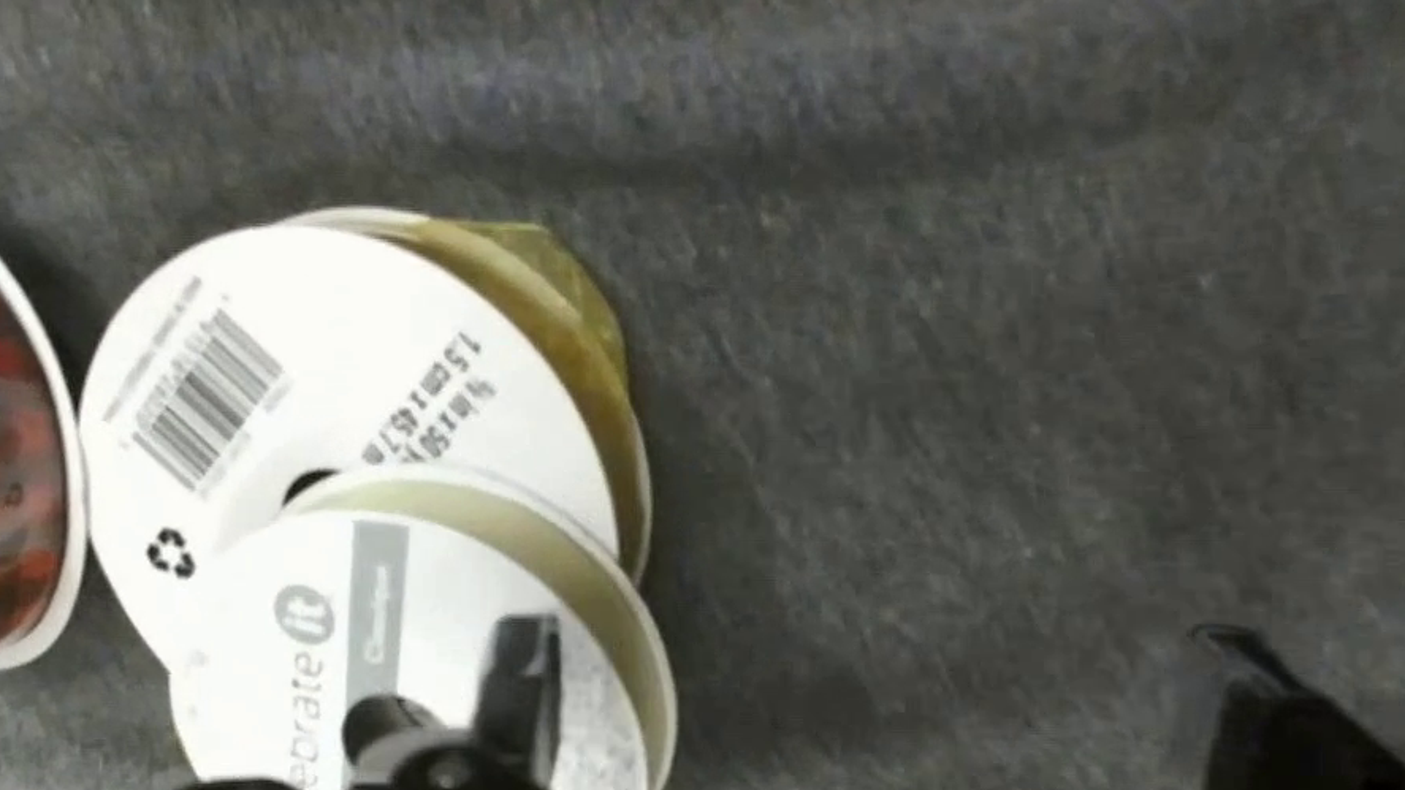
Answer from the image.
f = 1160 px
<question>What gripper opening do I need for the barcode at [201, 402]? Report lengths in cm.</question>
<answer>1.4 centimetres</answer>
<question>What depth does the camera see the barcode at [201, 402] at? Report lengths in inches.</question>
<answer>7.2 inches</answer>
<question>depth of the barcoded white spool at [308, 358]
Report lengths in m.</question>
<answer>0.175 metres</answer>
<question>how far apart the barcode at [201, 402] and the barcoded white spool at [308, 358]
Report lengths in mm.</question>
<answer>21 millimetres</answer>
